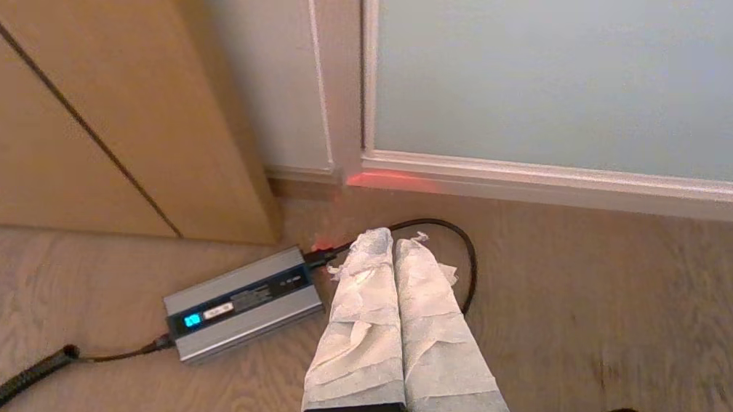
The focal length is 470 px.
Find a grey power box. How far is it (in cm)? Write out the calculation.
Position in the image: (224, 311)
Endpoints: (170, 333), (311, 277)
Apparent size = sqrt((311 - 170)^2 + (333 - 277)^2) = 152 px
Physical size: about 22.0 cm
Distance = focal length * physical size / apparent size = 470 * 22.0 / 152 = 68.0 cm
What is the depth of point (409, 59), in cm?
56.8
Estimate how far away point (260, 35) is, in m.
0.521
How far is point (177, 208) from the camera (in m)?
0.677
